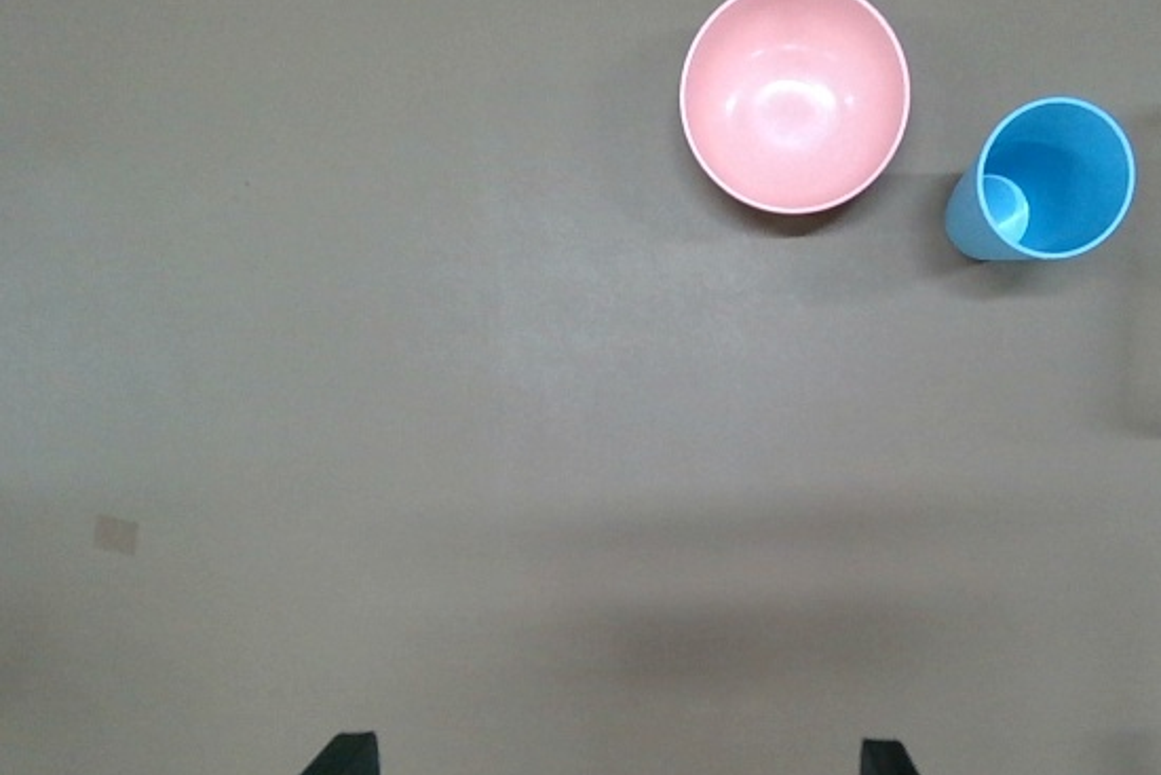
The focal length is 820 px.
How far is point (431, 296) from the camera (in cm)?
54.5
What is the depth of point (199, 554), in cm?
56.7
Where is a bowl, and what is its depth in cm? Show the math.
Location: (794, 81)
Endpoints: (680, 95), (908, 95)
Apparent span = 908 − 680 = 228 px
Real span ≈ 13.5 cm
Distance from the camera = focal length × real span ÷ apparent span = 820 × 13.5 ÷ 228 = 48.6 cm
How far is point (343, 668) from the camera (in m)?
0.573
